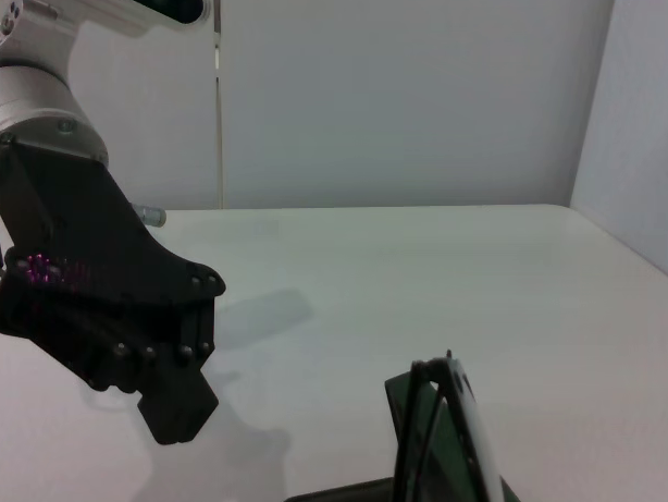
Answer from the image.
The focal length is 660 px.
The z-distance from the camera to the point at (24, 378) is 41.5 centimeters.
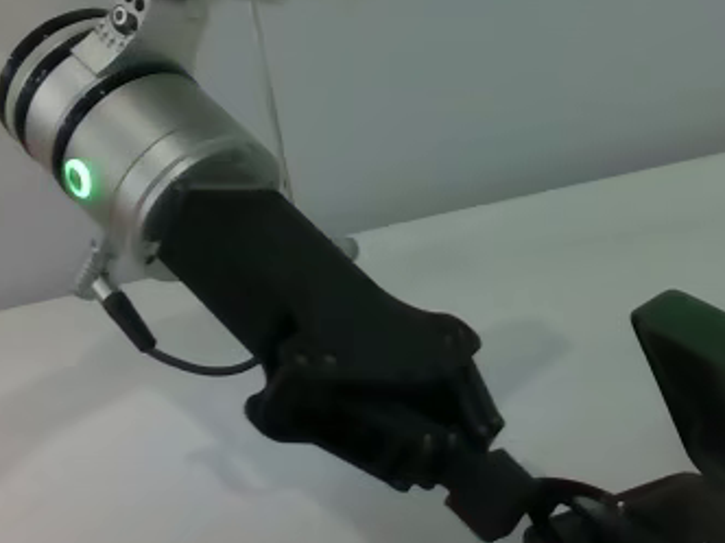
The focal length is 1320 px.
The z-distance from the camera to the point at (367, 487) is 51.2 centimeters.
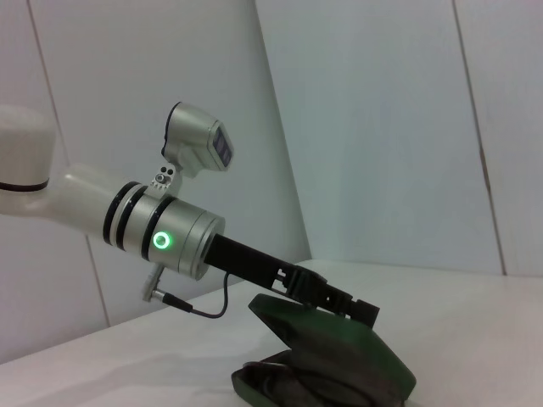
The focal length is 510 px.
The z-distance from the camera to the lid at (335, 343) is 37.1 centimeters.
